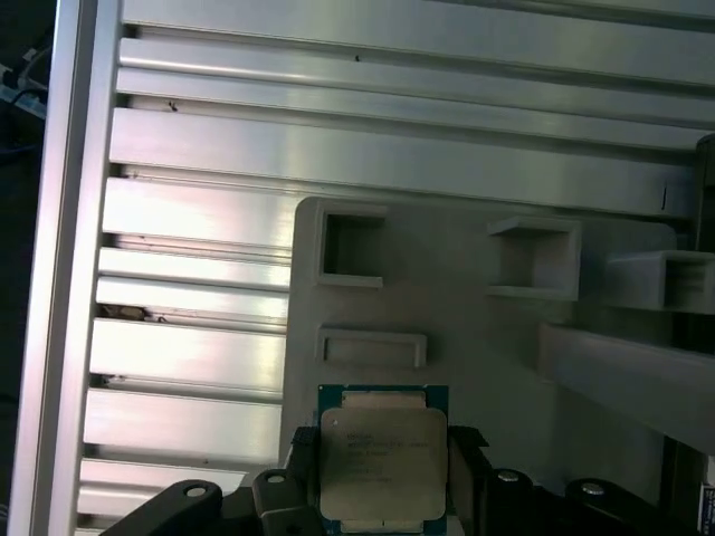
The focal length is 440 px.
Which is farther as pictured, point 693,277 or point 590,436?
point 590,436

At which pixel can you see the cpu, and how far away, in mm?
(383, 451), 148 mm

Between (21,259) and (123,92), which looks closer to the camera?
(123,92)

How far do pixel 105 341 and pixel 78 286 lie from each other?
3.4cm

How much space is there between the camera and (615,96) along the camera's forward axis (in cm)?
25.5

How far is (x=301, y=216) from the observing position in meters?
0.243

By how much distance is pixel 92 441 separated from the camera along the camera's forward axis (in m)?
0.246

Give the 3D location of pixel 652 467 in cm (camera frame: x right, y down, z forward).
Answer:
(16.9, 11.0, 24.8)

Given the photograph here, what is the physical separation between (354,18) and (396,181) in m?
0.097

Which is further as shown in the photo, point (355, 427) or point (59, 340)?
point (59, 340)

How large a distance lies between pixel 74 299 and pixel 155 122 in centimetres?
11.0

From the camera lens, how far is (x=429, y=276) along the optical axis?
0.245 m

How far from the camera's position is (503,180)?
252mm

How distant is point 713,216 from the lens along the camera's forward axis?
9.37 inches

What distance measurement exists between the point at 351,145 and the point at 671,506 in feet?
0.887

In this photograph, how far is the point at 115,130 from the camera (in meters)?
0.247

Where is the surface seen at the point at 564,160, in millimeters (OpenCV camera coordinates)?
(120, -66, 253)

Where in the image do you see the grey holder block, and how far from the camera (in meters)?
(469, 324), 0.245 meters

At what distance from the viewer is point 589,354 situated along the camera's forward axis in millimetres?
199
